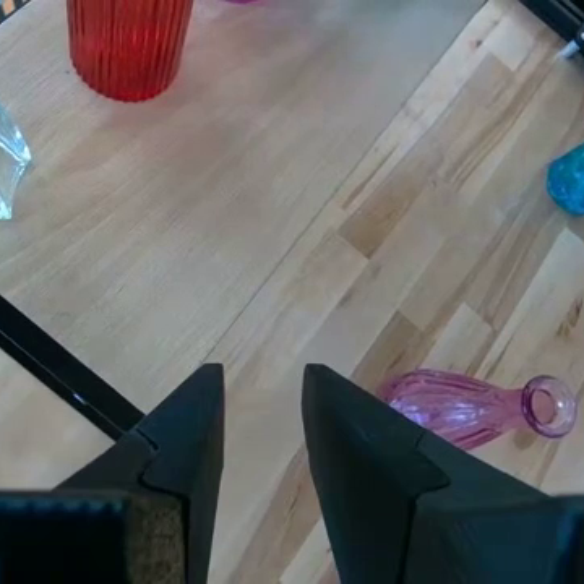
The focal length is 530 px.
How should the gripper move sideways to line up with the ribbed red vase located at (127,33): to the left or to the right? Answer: left
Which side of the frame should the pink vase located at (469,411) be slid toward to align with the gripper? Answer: left
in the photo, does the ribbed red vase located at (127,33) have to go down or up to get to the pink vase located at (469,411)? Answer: down
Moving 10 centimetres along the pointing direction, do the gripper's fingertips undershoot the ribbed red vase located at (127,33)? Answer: yes
